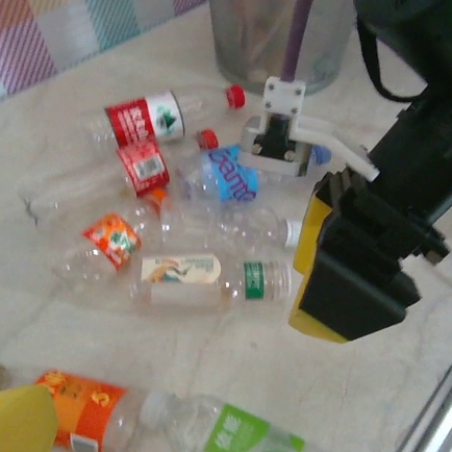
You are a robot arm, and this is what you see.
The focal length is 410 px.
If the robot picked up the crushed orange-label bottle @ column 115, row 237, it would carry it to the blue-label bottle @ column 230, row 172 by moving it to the right in the frame.
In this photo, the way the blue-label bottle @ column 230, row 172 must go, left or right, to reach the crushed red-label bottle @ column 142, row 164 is left.
